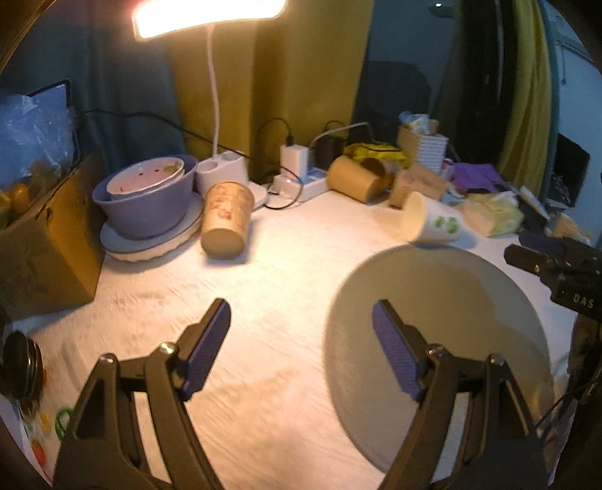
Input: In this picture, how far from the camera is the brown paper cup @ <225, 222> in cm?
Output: Roughly 24.0 cm from the viewpoint.
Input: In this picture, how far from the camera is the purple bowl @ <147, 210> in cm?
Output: Roughly 23.1 cm from the viewpoint.
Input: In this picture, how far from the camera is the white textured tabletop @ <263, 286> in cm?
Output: Roughly 24.1 cm from the viewpoint.
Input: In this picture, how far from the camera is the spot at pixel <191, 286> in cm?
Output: Roughly 23.1 cm from the viewpoint.
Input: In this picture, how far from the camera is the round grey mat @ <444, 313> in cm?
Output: Roughly 20.8 cm from the viewpoint.
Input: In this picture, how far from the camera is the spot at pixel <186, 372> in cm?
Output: Roughly 6.6 cm from the viewpoint.
